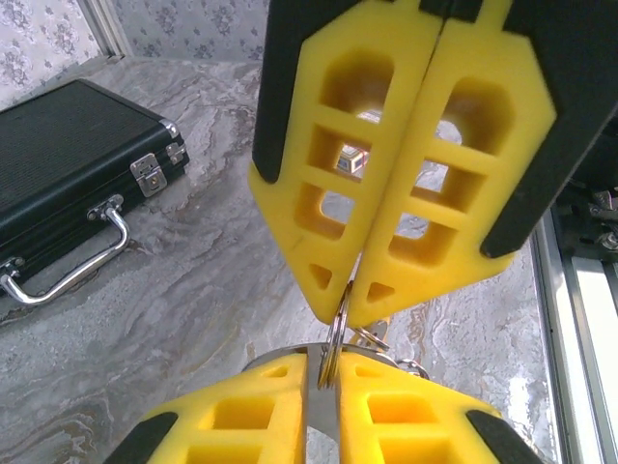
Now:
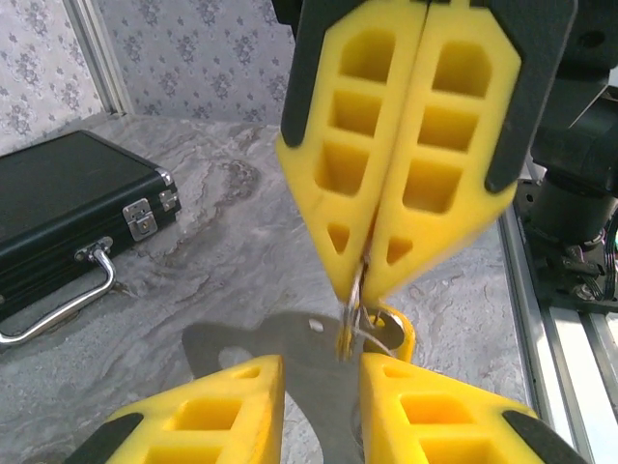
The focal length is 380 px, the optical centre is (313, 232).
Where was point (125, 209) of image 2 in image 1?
[132, 165]
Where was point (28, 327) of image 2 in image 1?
[51, 286]
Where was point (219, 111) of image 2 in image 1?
[222, 49]
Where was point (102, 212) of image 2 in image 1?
[109, 169]
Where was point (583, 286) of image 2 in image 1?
[610, 235]
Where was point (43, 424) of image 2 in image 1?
[77, 379]
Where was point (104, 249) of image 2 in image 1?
[116, 208]
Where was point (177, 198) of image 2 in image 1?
[184, 150]
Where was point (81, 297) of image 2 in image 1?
[98, 256]
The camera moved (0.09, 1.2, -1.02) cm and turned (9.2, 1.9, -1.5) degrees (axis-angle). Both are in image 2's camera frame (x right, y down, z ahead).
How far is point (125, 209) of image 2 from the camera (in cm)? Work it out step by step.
Match in image 1: (132, 165)
Lens distortion: small
Corrected for the turn = (132, 165) rotated by (-9.2, -1.9, 1.5) degrees = (120, 221)
Parallax in y = 221 − 209 = 12 px
Pixels from centre = 221 − 232 = -11 px
Depth = (focal length × move down − pixels from centre × move ahead) / parallax = (380 × 1.2 − (-11) × (-1.02)) / 12 = (456 − 11.22) / 12 = 444.78 / 12 = 37.1 cm
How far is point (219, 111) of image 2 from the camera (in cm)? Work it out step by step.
Match in image 1: (222, 49)
Lens distortion: small
Corrected for the turn = (222, 49) rotated by (-9.2, -1.9, 1.5) degrees = (218, 116)
Parallax in y = 116 − 111 = 5 px, too small to triangulate
Depth ≈ 76.1 cm
